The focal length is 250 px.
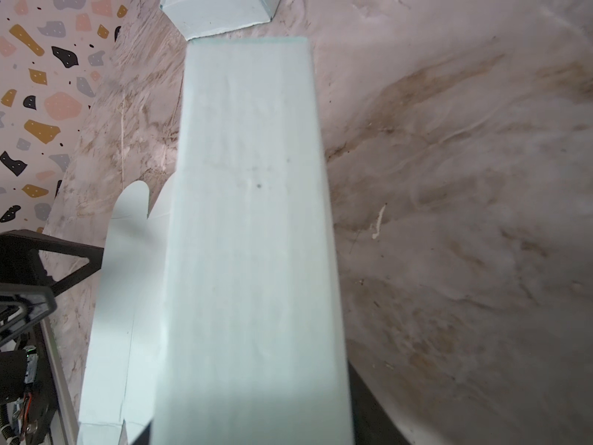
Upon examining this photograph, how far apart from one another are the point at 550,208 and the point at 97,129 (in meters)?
0.578

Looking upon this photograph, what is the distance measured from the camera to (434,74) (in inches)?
5.79

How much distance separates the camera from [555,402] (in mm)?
101

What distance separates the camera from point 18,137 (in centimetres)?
44.5

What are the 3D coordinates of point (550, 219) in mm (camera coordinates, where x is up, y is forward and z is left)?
(1, 113, -101)

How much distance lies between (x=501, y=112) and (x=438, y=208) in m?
0.049

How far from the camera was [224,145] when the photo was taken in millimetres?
64

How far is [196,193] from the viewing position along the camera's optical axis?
6.0 cm

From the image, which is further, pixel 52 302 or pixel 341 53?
pixel 341 53

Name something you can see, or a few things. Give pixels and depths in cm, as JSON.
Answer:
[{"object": "paper box", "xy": [251, 231], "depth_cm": 5.9}]

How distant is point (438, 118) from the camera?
141mm

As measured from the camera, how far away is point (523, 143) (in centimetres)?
12.2

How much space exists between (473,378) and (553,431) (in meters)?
0.024

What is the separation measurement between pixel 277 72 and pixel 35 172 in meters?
0.695

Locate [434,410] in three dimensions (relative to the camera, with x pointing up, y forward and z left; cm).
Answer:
(-7.6, 11.6, -5.9)

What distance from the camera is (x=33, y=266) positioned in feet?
0.632

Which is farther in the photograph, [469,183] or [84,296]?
[84,296]

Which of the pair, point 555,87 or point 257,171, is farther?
point 555,87
